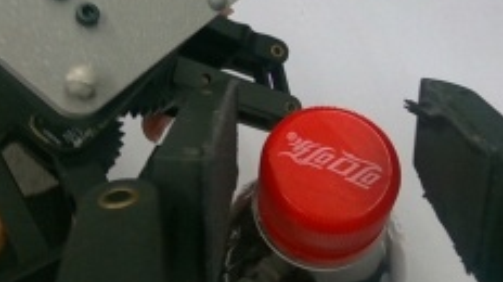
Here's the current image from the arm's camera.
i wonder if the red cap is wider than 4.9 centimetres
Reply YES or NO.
NO
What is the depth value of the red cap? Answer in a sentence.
Measured from the camera, the red cap is 10.4 centimetres away.
